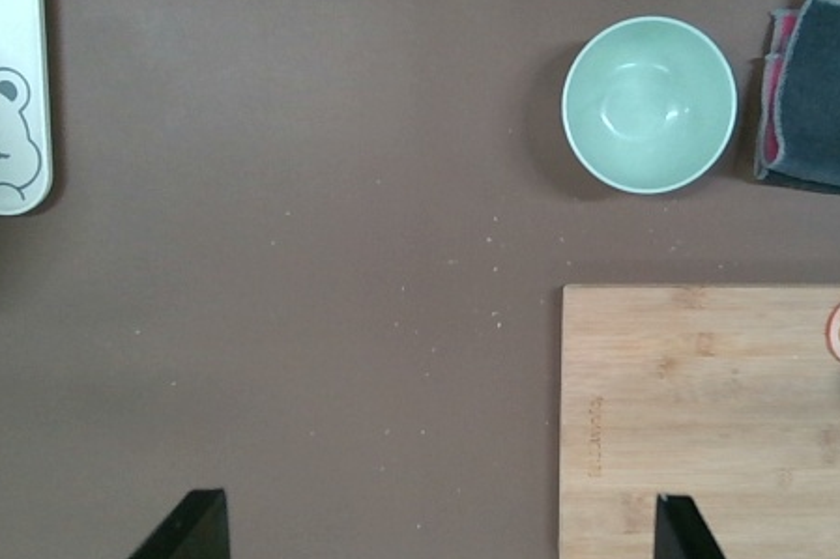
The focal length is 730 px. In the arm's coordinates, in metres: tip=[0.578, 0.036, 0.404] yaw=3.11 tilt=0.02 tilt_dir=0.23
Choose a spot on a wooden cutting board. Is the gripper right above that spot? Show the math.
Wooden cutting board: at (706, 393)
Where the gripper would land: (487, 261)
Offset right in the image: about 0.170 m
Offset up in the image: about -0.106 m
Image right, in the arm's axes = (cos(yaw), sin(yaw)) = (cos(3.11), sin(3.11)) = (-1.000, 0.032)
Image up, in the arm's axes = (-sin(yaw), cos(yaw)) = (-0.032, -1.000)
Move = offset right * image right + offset up * image up = 0.170 * (-1.000, 0.032) + (-0.106) * (-0.032, -1.000) = (-0.167, 0.111) m
Target = tip + move = (0.578, 0.036) + (-0.167, 0.111) = (0.411, 0.147) m
Length of the move = sqrt((-0.167)^2 + 0.111^2) = 0.201 m
Lined up (within 0.02 m)? 0.201 >= 0.02, so no
